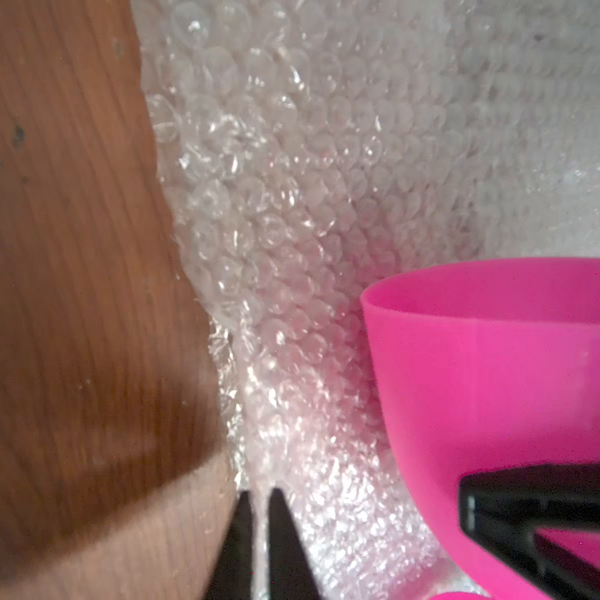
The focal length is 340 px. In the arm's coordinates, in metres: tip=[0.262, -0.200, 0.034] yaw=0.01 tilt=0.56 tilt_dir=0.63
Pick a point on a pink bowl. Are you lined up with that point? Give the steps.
Pink bowl: pixel (544, 373)
Going straight down, the gripper lands at: (245, 470)
Offset right in the picture ≈ 0.042 m
Offset up in the picture ≈ 0.041 m
Picture right, in the arm's axes = (cos(yaw), sin(yaw)) = (cos(0.01), sin(0.01)) = (1.000, 0.010)
Picture up, in the arm's axes = (-sin(yaw), cos(yaw)) = (-0.010, 1.000)
Move = offset right × picture right + offset up × picture up = 0.042 × (1.000, 0.010) + 0.041 × (-0.010, 1.000) = (0.042, 0.041) m
New position = tip + move = (0.262, -0.200) + (0.042, 0.041) = (0.304, -0.159) m
Distance to move = √(0.042² + 0.041²) = 0.059 m
Lined up (within 0.02 m)? 0.059 ≥ 0.02, so no
